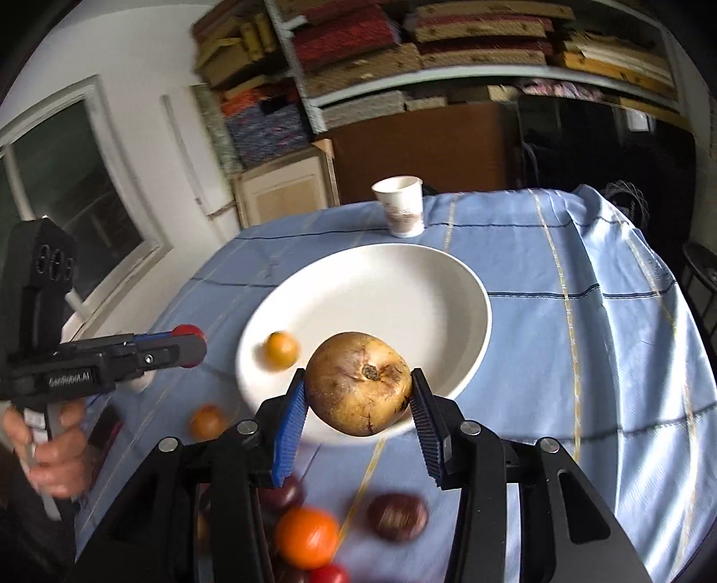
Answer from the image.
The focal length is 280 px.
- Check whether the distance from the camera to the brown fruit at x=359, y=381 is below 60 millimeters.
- No
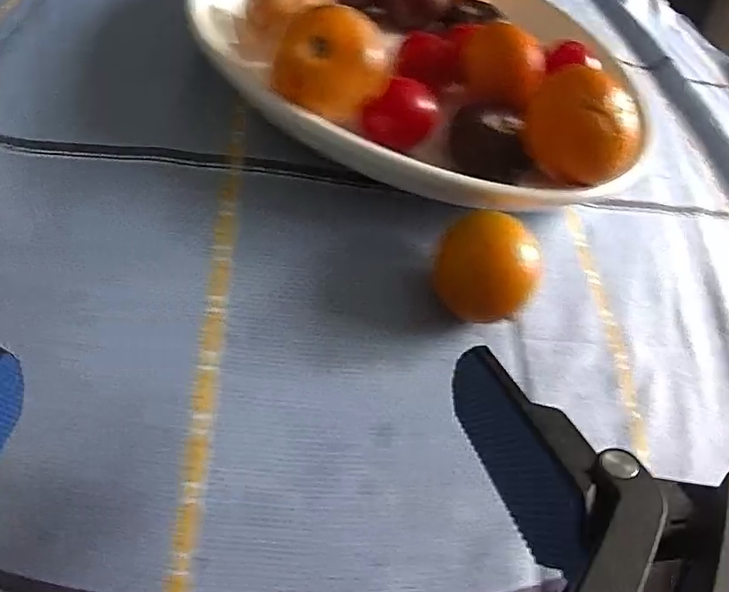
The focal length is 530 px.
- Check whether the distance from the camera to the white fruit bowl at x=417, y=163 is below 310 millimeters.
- Yes
